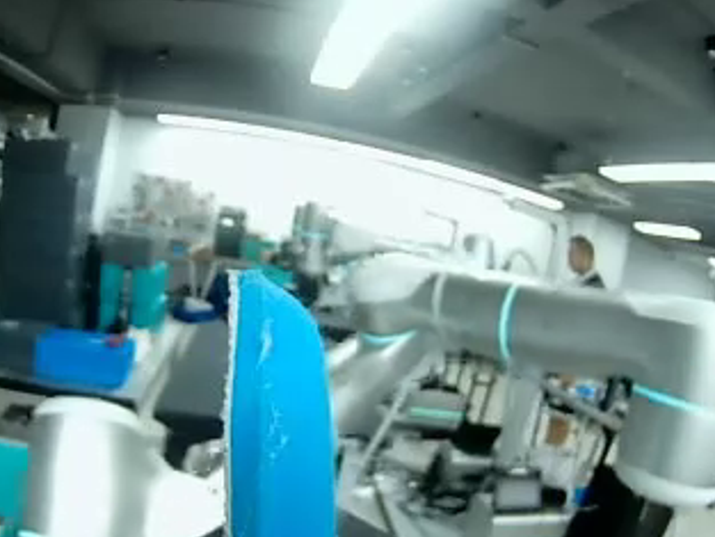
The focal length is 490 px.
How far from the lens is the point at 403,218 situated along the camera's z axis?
17.320 ft

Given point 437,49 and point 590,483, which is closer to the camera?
point 590,483

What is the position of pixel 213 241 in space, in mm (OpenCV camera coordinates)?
(-1472, -303, 4843)

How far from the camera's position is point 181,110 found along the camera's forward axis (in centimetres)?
477.6

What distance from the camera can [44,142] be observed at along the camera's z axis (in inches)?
56.75

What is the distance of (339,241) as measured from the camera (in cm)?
140.6

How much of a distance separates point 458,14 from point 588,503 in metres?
2.875

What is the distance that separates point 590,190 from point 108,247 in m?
4.853

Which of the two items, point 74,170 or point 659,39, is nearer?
point 74,170

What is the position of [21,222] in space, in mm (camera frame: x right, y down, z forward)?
(-1202, -210, 1448)

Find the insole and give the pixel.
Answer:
[279, 533]

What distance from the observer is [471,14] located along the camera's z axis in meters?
2.763

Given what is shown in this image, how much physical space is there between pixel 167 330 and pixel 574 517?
2.057 meters

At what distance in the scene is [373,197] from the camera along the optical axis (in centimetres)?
524.3

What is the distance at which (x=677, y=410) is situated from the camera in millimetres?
336

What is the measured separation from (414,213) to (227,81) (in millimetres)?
2501

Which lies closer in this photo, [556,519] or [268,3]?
[556,519]

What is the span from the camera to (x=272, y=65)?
4.577 metres
